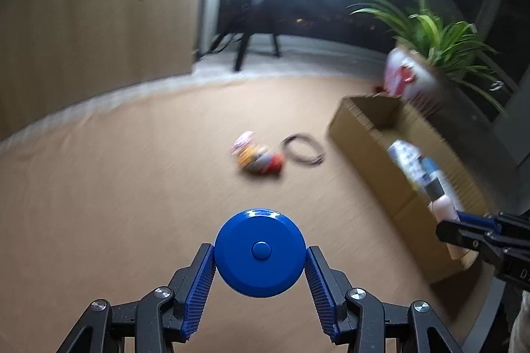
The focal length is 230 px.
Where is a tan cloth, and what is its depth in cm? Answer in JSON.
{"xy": [109, 202], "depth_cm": 19.2}
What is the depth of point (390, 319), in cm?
6.3
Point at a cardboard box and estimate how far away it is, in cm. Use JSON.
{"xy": [365, 124], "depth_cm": 23.2}
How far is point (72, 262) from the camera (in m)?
0.149
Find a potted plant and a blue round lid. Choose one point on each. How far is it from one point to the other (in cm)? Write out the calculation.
Potted plant: at (423, 76), depth ≈ 28.7 cm
Blue round lid: at (259, 248), depth ≈ 11.2 cm
Gap in the image plane ≈ 37.1 cm
Depth gap = 28.7 - 11.2 = 17.5 cm
Distance = √(gap in the image plane² + depth gap²) = √(37.1² + 17.5²) = 41.0 cm
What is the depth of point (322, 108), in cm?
34.5
